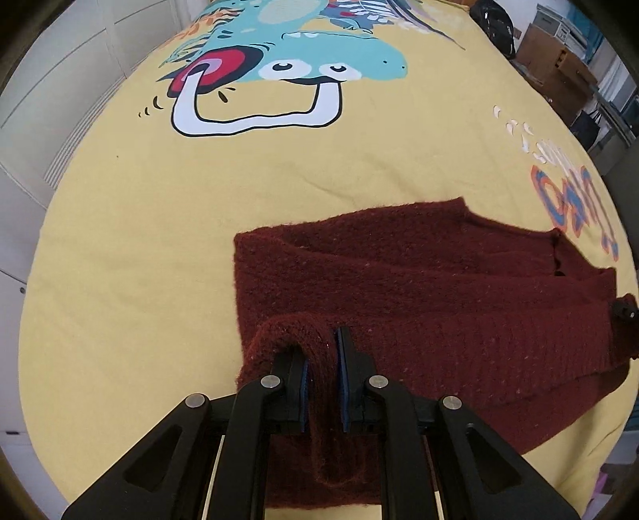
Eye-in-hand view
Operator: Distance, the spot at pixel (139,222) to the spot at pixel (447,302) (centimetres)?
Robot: Close to 29.2 centimetres.
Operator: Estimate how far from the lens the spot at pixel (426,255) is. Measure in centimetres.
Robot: 17.5 centimetres from the camera.
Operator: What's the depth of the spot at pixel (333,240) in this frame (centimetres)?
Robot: I'd estimate 17.2 centimetres.
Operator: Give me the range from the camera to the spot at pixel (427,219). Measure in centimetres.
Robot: Maybe 17.9 centimetres.
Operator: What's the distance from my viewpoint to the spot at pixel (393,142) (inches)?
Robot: It's 9.2 inches away.
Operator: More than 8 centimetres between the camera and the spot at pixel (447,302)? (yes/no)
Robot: Yes.
